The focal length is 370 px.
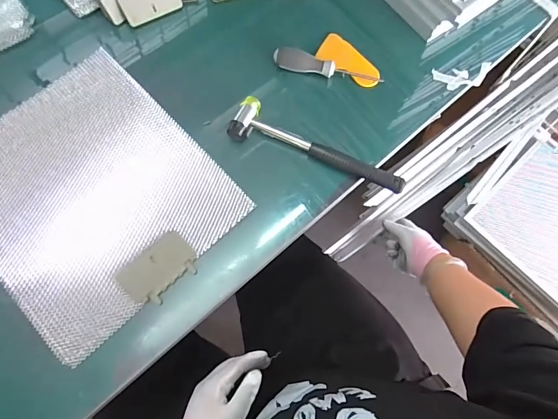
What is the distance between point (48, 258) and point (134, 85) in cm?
25.1

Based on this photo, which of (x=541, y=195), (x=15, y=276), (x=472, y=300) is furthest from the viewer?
(x=541, y=195)

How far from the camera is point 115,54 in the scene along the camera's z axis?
119.8 cm

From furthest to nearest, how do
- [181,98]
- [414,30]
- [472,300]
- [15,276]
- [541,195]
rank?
[181,98]
[541,195]
[414,30]
[472,300]
[15,276]

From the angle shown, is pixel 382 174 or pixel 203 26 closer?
pixel 382 174

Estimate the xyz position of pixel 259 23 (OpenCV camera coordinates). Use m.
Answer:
(-0.044, -0.451, 0.901)

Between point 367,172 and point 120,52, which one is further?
point 120,52

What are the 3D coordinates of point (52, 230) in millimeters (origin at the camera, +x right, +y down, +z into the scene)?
(-272, 25, 457)

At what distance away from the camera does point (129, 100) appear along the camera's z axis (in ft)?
1.70

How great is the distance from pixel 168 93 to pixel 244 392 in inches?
35.17

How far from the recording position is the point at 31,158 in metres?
0.50

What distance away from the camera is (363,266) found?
1208 mm

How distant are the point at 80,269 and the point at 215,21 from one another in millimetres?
741

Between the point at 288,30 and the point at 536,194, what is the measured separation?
2.125ft

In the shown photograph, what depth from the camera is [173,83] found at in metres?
1.05

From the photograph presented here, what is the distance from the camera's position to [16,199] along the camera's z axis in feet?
1.54

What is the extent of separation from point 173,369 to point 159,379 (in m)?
0.03

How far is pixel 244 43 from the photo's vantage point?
0.94 m

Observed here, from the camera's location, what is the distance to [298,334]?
0.53 metres

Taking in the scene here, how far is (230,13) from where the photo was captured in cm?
91.6

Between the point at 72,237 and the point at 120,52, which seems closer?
the point at 72,237

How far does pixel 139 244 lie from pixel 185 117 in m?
0.71

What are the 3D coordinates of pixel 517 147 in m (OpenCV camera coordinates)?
(0.478, -0.124, 0.712)
